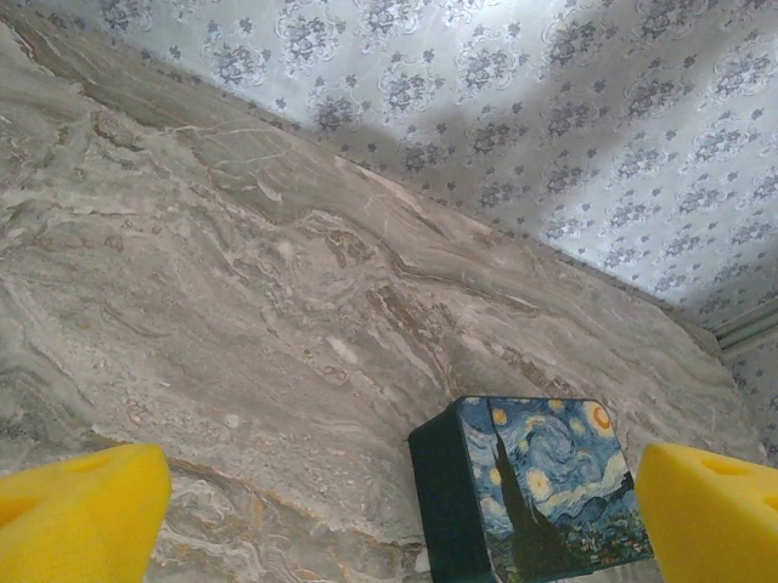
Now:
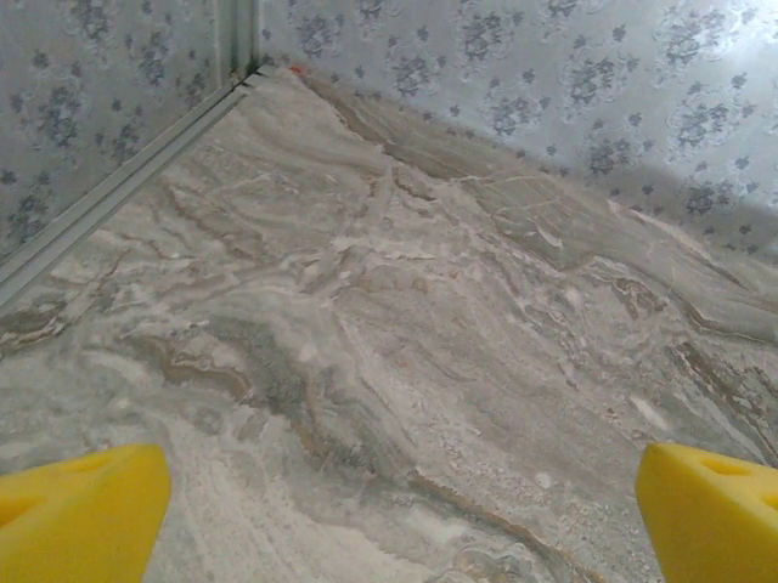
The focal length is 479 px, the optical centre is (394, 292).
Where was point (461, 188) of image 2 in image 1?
[176, 139]
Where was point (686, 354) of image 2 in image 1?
[384, 296]
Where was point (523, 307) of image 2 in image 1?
[231, 261]
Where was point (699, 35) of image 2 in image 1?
[392, 8]
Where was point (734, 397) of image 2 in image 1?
[419, 330]
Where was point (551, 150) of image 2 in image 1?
[280, 103]
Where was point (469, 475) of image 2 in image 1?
[153, 426]
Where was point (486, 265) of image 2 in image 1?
[196, 220]
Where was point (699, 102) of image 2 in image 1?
[401, 71]
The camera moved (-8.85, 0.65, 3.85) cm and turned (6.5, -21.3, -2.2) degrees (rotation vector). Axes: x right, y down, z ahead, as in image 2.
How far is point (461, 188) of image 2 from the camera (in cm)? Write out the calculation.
In image 1: (176, 139)
Lens distortion: small
Corrected for the turn = (176, 139) rotated by (-6.5, 21.3, 2.2) degrees = (375, 204)
Disparity in x = 375 - 461 = -86 px
Pixels from centre = 375 - 394 = -19 px
Depth = (focal length * move right - pixels from centre * move ahead) / disparity = (479 * (-8.85) - (-19) * 3.85) / (-86) = (-4239.15 - (-73.15)) / (-86) = -4166 / (-86) = 48.4 cm
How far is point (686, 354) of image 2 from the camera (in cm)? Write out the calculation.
In image 1: (384, 296)
Lens distortion: small
Corrected for the turn = (384, 296) rotated by (-6.5, 21.3, 2.2) degrees = (569, 357)
Disparity in x = 569 - 686 = -117 px
Pixels from centre = 569 - 394 = 175 px
Depth = (focal length * move right - pixels from centre * move ahead) / disparity = (479 * (-8.85) - 175 * 3.85) / (-117) = (-4239.15 - 673.75) / (-117) = -4912.9 / (-117) = 42.0 cm
